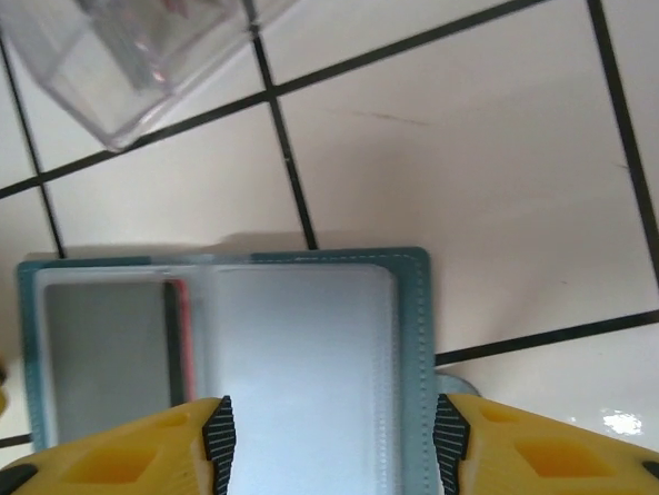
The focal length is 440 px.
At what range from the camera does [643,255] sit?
12.9 centimetres

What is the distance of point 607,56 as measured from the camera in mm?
128

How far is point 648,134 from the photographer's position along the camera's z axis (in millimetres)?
127

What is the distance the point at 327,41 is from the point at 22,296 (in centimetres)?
15.5

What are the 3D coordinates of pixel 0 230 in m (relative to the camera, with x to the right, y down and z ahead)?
(-0.135, -0.007, 0.176)

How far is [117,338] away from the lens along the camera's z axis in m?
0.17

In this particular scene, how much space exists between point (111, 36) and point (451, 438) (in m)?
0.17

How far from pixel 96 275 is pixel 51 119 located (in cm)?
6.2

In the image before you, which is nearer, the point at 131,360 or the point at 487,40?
the point at 487,40

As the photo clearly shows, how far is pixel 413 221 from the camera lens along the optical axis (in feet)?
0.47

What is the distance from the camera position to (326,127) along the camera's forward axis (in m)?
0.15

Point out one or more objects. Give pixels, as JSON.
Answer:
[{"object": "clear card rack", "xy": [136, 52]}]

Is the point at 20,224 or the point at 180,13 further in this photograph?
the point at 20,224

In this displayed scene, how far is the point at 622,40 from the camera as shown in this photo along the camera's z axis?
12.7 cm

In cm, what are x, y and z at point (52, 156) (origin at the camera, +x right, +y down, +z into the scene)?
(-10.8, -3.5, 16.9)

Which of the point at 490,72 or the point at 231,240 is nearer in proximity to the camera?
the point at 490,72

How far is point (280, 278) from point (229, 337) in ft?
0.10

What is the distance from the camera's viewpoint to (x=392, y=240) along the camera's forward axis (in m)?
0.14
